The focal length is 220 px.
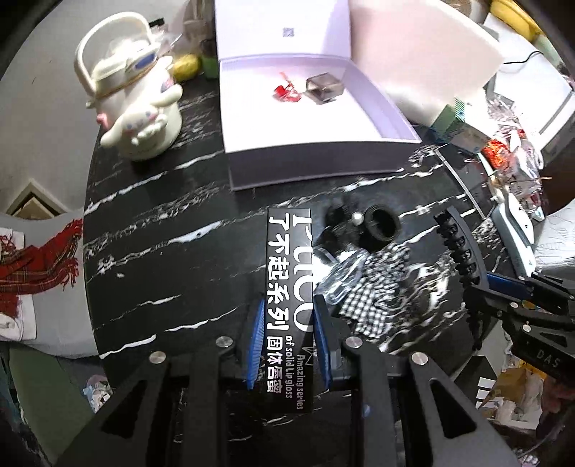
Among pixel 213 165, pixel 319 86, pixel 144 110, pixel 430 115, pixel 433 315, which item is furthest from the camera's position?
pixel 430 115

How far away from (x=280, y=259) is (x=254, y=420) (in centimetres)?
16.0

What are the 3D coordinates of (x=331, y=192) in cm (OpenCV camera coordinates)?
(5.0, -5.6, 23.9)

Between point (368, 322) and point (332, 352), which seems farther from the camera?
point (368, 322)

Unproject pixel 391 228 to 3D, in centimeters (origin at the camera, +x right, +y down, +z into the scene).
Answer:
(10.7, -1.5, 20.7)

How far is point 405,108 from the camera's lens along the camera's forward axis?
298 mm

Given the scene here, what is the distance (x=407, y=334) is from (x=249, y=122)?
1.050 feet

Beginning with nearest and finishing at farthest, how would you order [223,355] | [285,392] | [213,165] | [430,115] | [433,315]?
[223,355] → [285,392] → [433,315] → [213,165] → [430,115]

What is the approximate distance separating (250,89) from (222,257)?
0.919 feet

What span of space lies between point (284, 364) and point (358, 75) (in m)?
0.399

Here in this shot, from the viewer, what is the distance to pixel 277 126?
265mm

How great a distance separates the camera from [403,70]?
9.41 inches

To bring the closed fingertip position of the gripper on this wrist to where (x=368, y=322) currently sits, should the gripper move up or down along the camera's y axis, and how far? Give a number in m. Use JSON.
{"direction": "down", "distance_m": 0.035}

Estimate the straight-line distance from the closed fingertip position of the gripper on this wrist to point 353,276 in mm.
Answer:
83

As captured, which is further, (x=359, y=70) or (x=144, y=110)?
(x=359, y=70)

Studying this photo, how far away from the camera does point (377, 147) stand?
209mm

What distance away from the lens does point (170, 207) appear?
217 mm

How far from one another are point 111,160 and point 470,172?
1.966 feet

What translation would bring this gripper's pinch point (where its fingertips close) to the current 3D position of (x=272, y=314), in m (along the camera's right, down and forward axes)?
(-0.007, 0.002, -0.022)

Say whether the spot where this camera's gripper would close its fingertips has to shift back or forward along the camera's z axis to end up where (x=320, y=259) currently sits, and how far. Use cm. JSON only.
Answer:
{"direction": "forward", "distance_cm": 8.0}

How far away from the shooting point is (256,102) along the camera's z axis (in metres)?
0.282

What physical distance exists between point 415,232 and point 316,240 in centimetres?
12.5

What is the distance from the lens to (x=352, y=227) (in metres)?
0.184

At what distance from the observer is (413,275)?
0.699 ft

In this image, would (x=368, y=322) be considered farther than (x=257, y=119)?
No

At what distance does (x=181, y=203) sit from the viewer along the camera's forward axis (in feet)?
0.721

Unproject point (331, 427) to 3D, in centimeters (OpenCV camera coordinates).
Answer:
(4.3, 17.7, 15.4)
